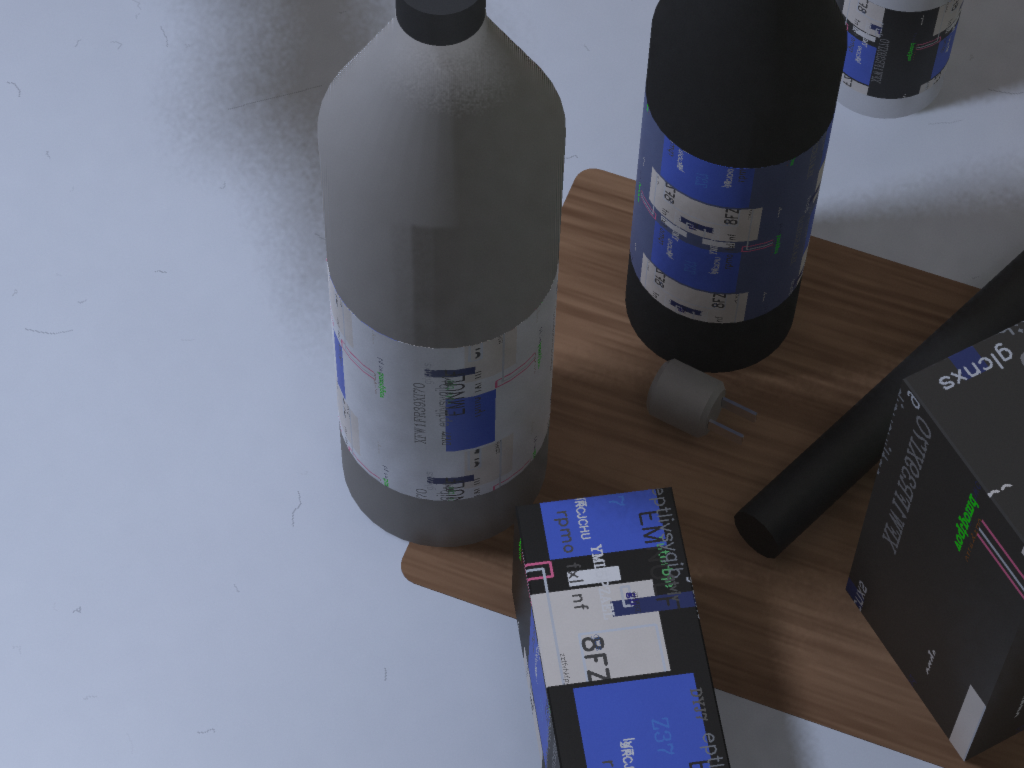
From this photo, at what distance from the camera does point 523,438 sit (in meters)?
1.052

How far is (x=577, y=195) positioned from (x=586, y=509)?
218mm

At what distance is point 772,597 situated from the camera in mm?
1091

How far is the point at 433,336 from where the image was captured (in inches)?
37.87

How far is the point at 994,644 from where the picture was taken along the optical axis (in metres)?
0.976

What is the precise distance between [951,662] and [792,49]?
24.7 centimetres

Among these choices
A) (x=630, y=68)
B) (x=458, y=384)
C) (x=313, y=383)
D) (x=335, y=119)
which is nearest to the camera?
(x=335, y=119)

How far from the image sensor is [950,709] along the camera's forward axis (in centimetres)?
104.2

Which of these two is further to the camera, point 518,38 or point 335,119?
point 518,38

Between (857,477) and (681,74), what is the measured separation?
8.20 inches

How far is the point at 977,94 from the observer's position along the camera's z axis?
123.4cm

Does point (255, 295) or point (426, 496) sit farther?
point (255, 295)

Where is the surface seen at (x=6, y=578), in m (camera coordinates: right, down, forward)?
(-0.210, 0.081, 1.090)

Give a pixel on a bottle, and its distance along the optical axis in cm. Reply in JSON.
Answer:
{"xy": [442, 270], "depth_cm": 92.6}

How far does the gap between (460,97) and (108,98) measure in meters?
0.386

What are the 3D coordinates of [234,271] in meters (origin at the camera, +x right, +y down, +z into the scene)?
(-0.124, -0.050, 1.173)

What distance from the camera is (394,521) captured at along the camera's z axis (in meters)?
1.092

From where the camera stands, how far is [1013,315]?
114.1cm
